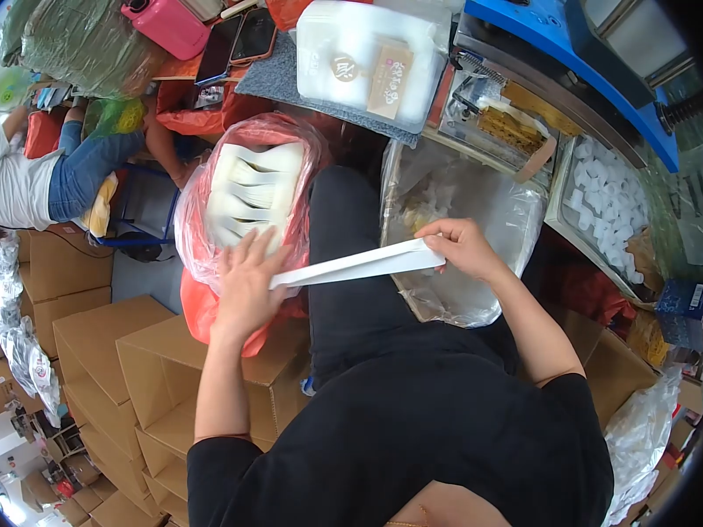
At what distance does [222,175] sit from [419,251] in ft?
1.293

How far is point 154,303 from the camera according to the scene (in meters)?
1.173

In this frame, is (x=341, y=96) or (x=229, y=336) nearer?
(x=229, y=336)

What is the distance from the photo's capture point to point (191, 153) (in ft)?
3.533

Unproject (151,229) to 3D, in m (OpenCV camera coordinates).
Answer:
(-1.047, -0.177, 1.132)

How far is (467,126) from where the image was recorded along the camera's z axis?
12.47 inches

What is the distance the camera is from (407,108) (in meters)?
0.306

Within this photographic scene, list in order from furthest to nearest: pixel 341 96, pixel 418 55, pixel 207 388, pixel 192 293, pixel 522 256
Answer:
pixel 192 293 → pixel 522 256 → pixel 341 96 → pixel 207 388 → pixel 418 55

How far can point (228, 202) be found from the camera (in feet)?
1.567

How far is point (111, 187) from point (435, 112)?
38.98 inches

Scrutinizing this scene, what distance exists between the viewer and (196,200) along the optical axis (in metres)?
0.456

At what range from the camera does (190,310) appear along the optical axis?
48.5 cm

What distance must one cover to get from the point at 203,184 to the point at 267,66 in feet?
0.885

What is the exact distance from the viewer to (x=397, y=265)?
0.382 meters

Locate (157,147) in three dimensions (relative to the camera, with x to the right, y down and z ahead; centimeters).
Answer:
(-69.5, -42.3, 73.0)

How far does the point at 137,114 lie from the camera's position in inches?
17.49

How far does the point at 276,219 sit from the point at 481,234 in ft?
1.141

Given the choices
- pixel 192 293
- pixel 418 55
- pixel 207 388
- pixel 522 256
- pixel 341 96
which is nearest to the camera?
pixel 418 55

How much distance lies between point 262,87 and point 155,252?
3.464 feet

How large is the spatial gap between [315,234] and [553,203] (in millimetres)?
367

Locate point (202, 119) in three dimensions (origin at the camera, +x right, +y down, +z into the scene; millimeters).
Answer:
(-416, -412, 604)

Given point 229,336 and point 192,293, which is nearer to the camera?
point 229,336

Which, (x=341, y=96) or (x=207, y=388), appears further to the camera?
(x=341, y=96)
